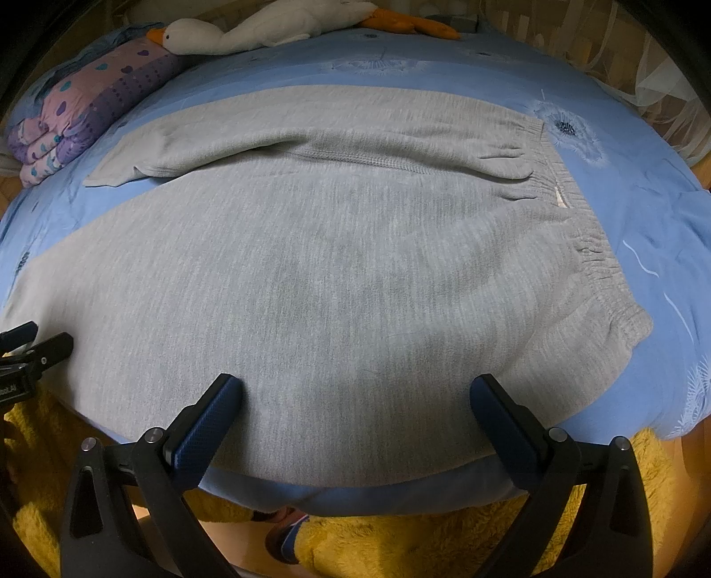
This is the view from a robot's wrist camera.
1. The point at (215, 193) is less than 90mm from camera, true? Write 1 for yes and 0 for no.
0
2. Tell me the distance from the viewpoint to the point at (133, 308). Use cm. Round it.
12cm
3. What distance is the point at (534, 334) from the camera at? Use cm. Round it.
11cm
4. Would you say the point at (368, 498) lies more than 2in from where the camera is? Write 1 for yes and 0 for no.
1
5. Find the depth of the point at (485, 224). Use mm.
142mm
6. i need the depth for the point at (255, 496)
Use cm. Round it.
9cm
